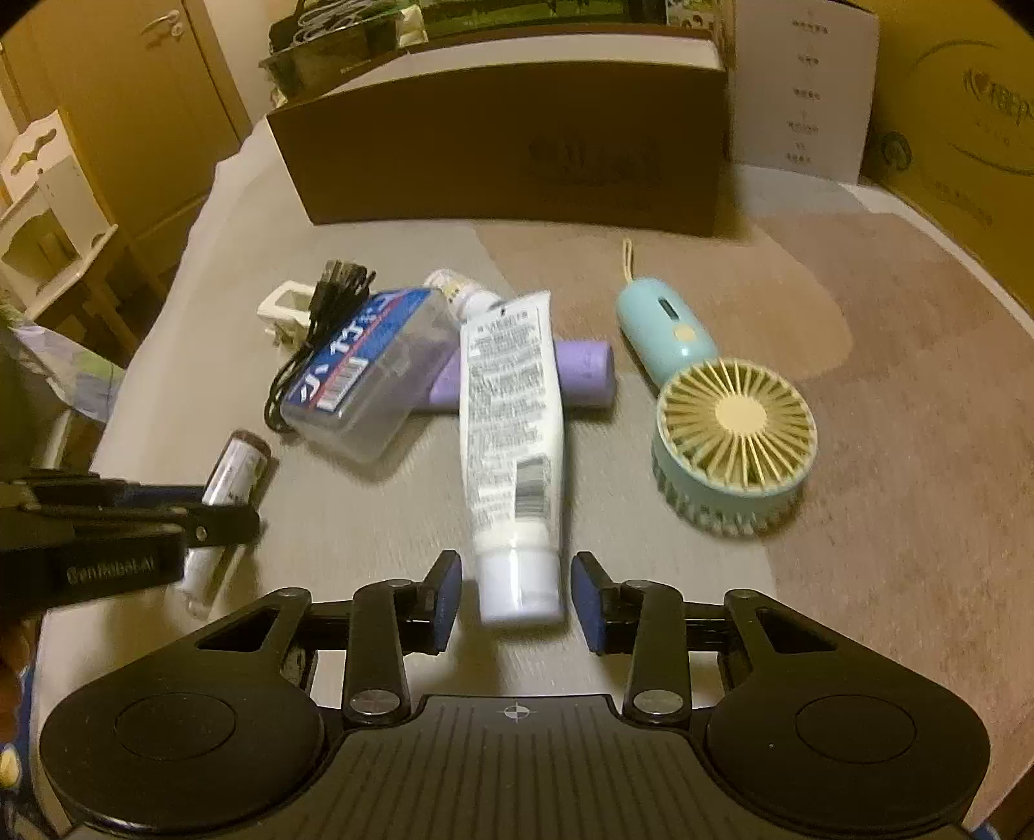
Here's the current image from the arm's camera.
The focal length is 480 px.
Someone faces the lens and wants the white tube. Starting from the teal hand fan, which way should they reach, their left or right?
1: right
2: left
1
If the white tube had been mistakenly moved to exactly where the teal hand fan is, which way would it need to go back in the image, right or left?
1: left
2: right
1
